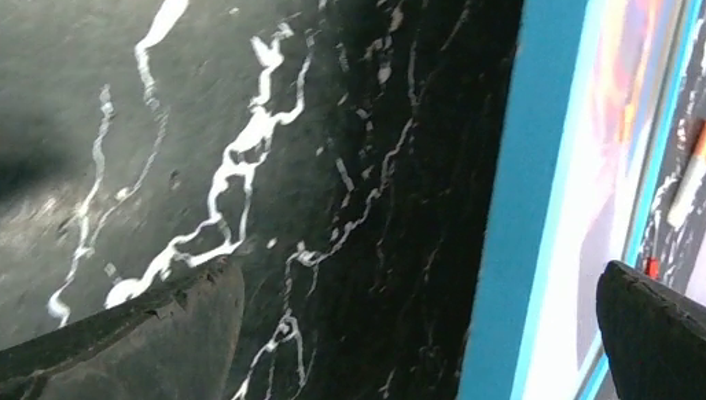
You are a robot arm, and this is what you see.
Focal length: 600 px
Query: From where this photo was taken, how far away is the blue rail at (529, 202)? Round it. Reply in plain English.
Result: Depth: 19 centimeters.
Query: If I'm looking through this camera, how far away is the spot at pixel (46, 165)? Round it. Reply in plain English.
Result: Looks like 17 centimeters.
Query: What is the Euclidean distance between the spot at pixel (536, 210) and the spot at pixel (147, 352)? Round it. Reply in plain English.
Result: That's roughly 13 centimeters.
